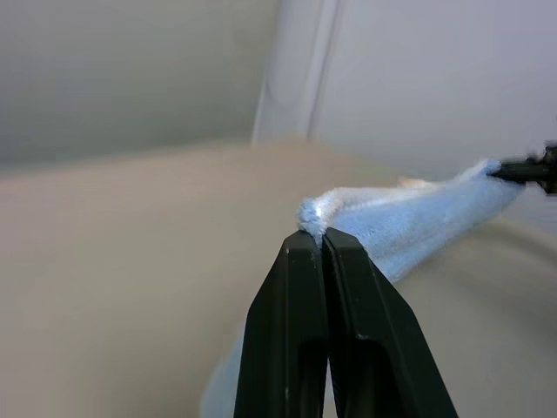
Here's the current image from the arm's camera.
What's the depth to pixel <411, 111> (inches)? Somewhere near 33.7 inches.
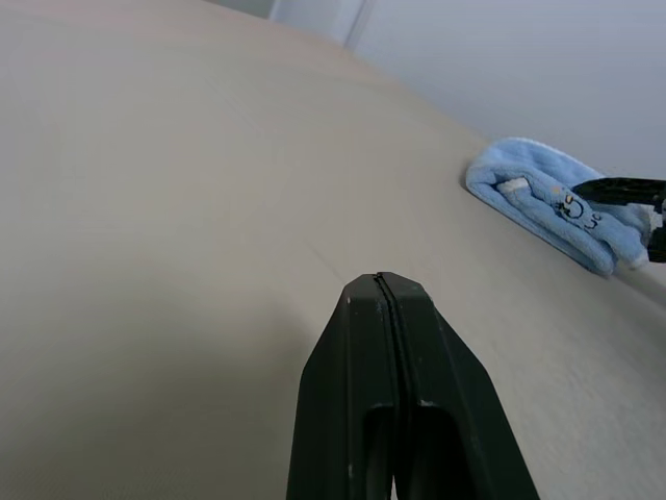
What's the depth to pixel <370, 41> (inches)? Somewhere near 33.6 inches.
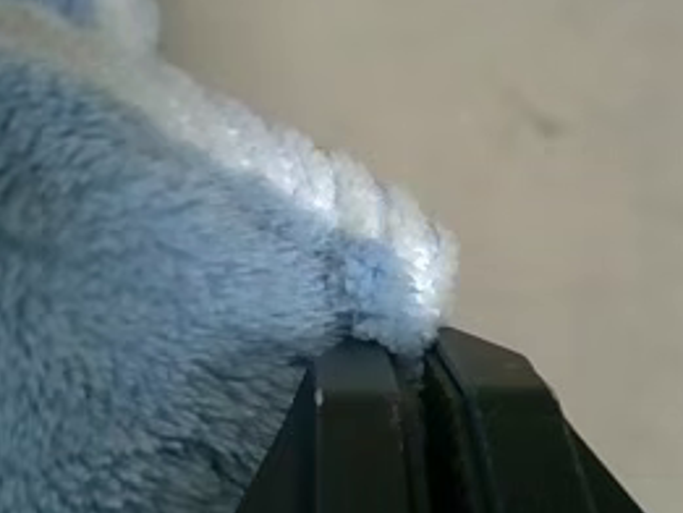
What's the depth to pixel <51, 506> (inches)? Somewhere near 3.4 inches.
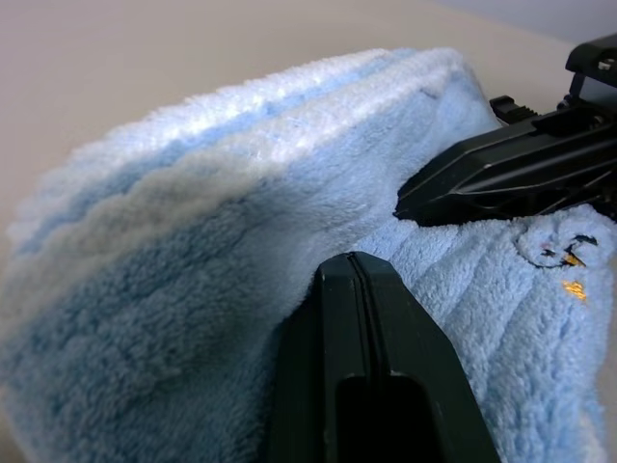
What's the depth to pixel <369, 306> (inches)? Somewhere near 2.7 inches.
